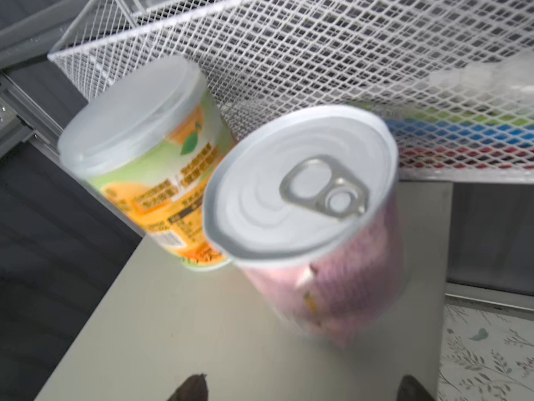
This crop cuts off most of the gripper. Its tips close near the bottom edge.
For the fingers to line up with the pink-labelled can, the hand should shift 0.1 centimetres right.
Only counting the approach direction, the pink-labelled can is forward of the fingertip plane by 2.3 centimetres.
